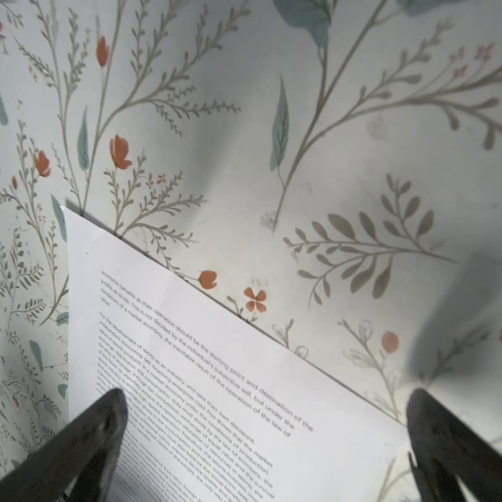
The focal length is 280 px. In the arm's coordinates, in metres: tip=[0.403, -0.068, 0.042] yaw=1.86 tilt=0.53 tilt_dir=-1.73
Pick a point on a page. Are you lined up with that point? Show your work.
Page: at (244, 427)
Spot straight below the gripper: (299, 352)
Error right in the image ≈ -0.030 m
Error up in the image ≈ -0.053 m
Image right, in the arm's axes = (cos(yaw), sin(yaw)) = (cos(1.86), sin(1.86)) = (-0.285, 0.958)
Image up, in the arm's axes = (-sin(yaw), cos(yaw)) = (-0.958, -0.285)
Move = error right · image right + error up · image up = -0.030 · (-0.285, 0.958) + (-0.053) · (-0.958, -0.285) = (0.059, -0.014) m
New position = tip + move = (0.403, -0.068) + (0.059, -0.014) = (0.462, -0.082) m
Length of the move = √(0.059² + (-0.014)²) = 0.061 m
Lined up (within 0.02 m)? 0.061 ≥ 0.02, so no
